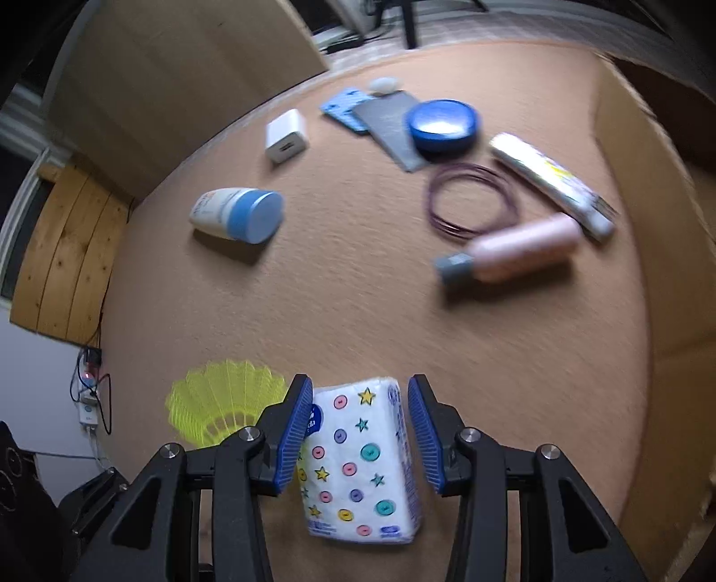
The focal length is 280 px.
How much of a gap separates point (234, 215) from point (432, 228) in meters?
0.14

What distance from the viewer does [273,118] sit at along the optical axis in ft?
0.88

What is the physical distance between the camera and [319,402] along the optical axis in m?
0.12

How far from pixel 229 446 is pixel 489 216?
151 millimetres

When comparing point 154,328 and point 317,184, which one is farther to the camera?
point 154,328

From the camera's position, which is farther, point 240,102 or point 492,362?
point 240,102

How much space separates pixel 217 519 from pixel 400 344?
0.360ft

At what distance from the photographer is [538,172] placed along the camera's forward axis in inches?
4.43

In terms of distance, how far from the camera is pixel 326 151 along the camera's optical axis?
0.20 meters

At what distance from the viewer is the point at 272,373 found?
0.541 feet

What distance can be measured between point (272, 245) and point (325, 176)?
2.57 inches

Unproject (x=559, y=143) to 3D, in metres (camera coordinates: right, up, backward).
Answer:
(0.124, 0.103, -0.114)

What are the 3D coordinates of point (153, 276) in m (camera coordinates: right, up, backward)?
(-0.293, 0.048, -0.311)

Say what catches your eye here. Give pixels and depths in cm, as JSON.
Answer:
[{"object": "blue card", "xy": [343, 105], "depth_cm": 20.6}, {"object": "pink bottle", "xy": [519, 249], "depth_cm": 10.7}, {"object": "white charger", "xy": [287, 137], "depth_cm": 19.9}, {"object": "patterned tube", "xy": [553, 184], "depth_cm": 10.8}, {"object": "dark booklet", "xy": [392, 130], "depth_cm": 17.2}, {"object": "blue round tin", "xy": [443, 123], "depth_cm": 13.8}]

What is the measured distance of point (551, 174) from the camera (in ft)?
0.36

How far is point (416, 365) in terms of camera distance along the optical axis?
0.418 ft

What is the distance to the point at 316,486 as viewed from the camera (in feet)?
0.34

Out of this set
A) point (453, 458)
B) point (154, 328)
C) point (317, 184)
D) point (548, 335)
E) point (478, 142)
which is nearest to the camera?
point (453, 458)
